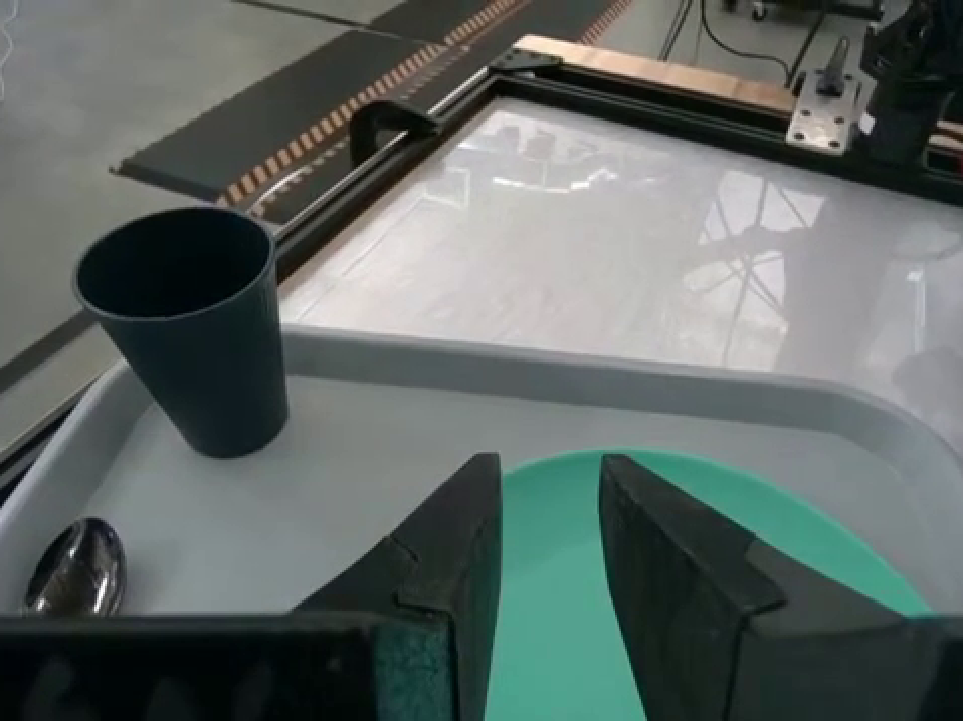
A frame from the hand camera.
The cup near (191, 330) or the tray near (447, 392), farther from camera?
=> the tray
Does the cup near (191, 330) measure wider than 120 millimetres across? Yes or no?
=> no
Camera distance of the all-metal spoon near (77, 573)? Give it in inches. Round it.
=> 11 inches
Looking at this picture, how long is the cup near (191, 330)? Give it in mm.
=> 120 millimetres
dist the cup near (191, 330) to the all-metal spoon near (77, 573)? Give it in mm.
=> 125 millimetres
